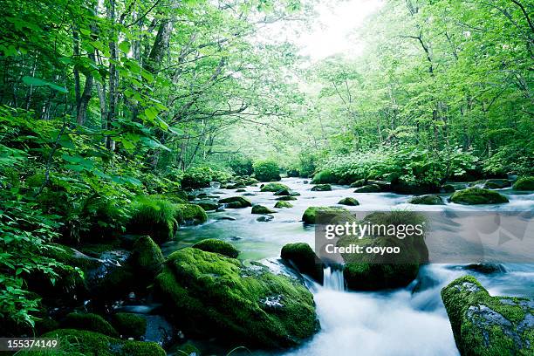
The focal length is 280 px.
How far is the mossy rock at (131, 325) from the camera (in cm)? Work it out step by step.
Opposite edges: (111, 323), (147, 323)
Real size: about 39.4 cm
Size in pixels = 147 - 111 = 36 px
Depth = focal length * real size / size in pixels = 280 * 39.4 / 36 = 306.4 cm
